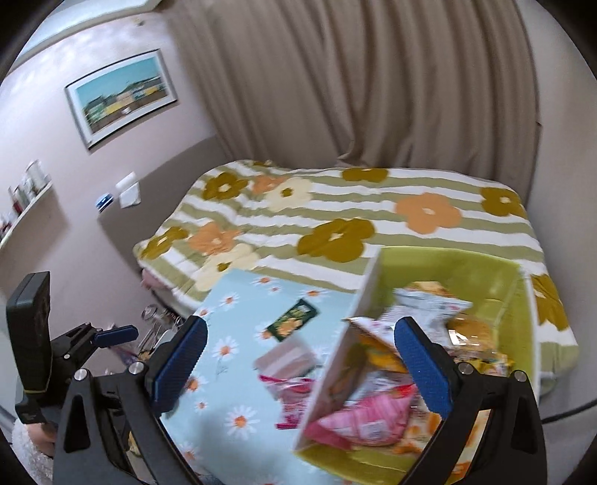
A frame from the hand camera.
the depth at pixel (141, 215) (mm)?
1144 mm
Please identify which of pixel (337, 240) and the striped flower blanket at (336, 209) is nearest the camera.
pixel (337, 240)
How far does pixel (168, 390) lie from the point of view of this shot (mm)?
63 mm
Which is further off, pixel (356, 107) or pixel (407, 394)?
pixel (356, 107)
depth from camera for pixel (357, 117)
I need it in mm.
1090 mm
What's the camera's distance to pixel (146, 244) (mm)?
1091 mm
